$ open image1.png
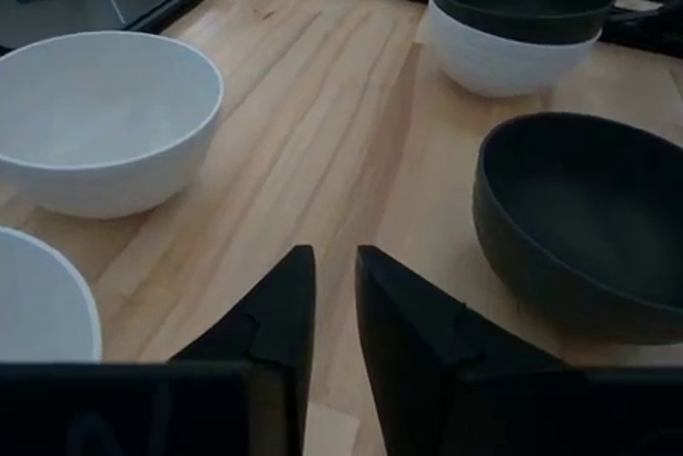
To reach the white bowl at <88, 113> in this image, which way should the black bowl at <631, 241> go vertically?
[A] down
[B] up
B

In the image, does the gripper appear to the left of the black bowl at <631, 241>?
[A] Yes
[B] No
A

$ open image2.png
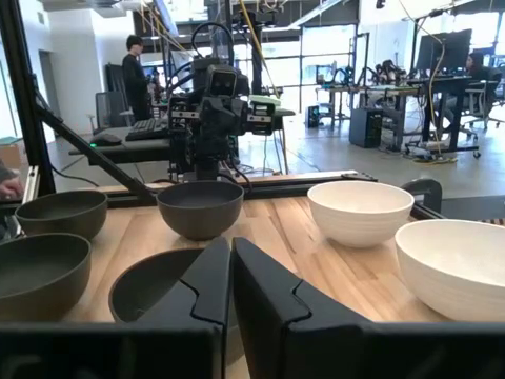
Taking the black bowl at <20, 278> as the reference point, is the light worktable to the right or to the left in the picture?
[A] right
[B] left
A

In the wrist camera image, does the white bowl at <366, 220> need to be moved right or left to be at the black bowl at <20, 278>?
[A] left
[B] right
A

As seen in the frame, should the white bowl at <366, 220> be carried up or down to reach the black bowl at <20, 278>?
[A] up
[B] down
B

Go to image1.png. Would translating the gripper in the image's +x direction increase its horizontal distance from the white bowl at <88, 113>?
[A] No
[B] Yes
B

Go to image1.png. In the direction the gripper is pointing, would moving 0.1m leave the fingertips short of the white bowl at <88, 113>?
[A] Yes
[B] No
A

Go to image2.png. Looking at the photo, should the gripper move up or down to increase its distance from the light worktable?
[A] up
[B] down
A

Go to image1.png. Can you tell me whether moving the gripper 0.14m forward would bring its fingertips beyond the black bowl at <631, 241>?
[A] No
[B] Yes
A

